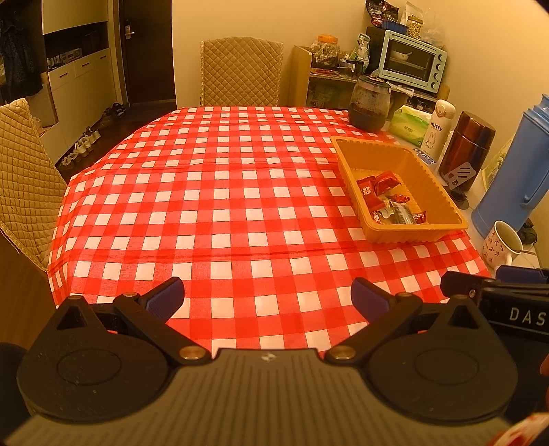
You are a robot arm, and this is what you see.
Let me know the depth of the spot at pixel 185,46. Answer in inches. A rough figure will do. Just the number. 49
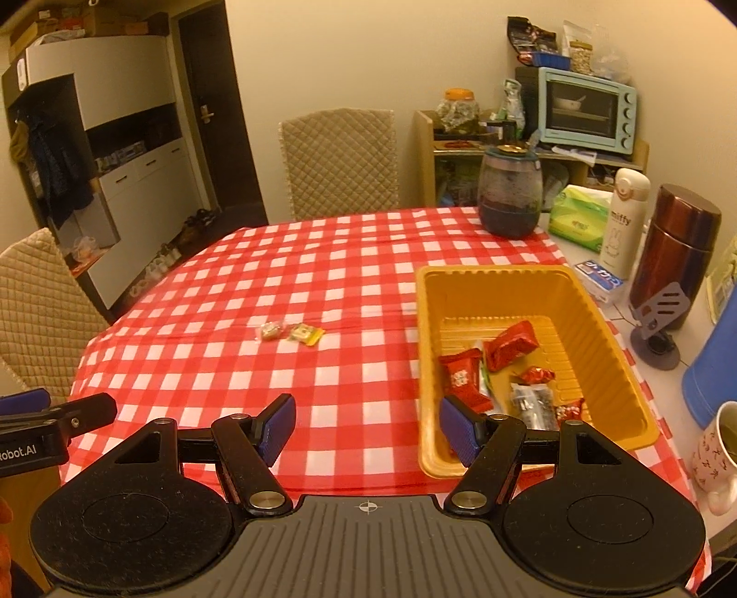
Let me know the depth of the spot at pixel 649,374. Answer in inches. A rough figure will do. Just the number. 13
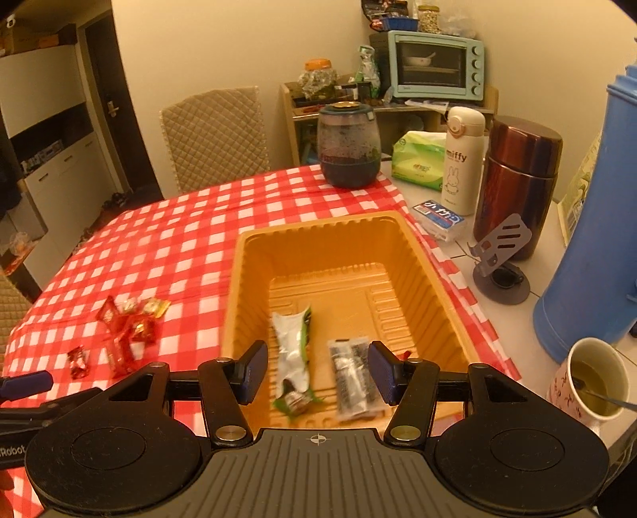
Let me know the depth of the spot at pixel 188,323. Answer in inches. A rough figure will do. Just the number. 14
